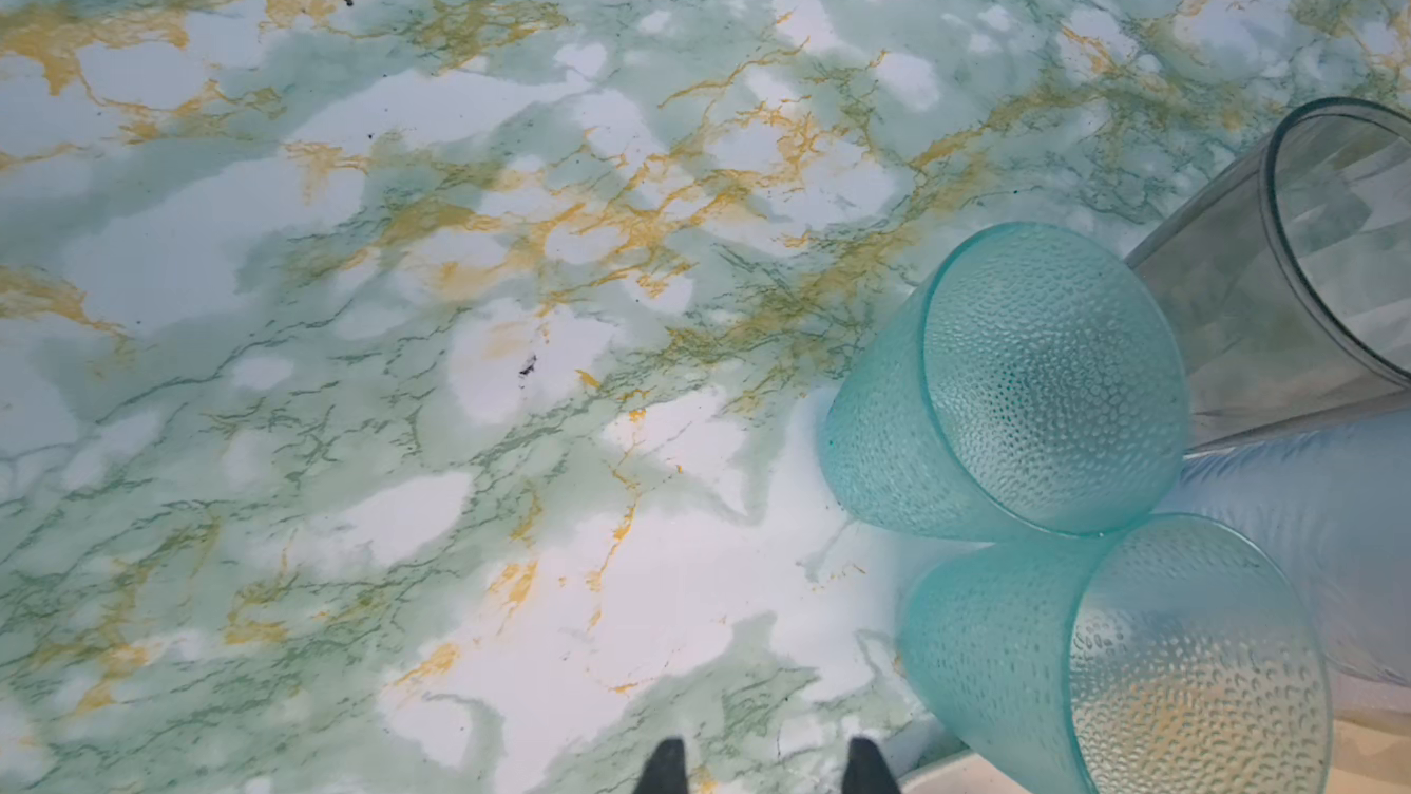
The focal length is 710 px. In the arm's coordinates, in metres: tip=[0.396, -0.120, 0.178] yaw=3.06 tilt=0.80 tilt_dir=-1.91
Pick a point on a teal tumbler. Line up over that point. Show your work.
Teal tumbler: at (1009, 412)
Spot straight below the gripper: (633, 670)
Error right in the picture: about 0.078 m
Error up in the picture: about 0.063 m
Picture right, in the arm's axes = (cos(yaw), sin(yaw)) = (cos(3.06), sin(3.06)) = (-0.997, 0.082)
Picture up, in the arm's axes = (-sin(yaw), cos(yaw)) = (-0.082, -0.997)
Move = error right * picture right + error up * picture up = 0.078 * (-0.997, 0.082) + 0.063 * (-0.082, -0.997) = (-0.083, -0.056) m
Goal = tip + move = (0.396, -0.120) + (-0.083, -0.056) = (0.313, -0.176) m
Distance to move = sqrt((-0.083)^2 + (-0.056)^2) = 0.100 m
Lined up before moving (within 0.02 m)? 0.100 >= 0.02, so no
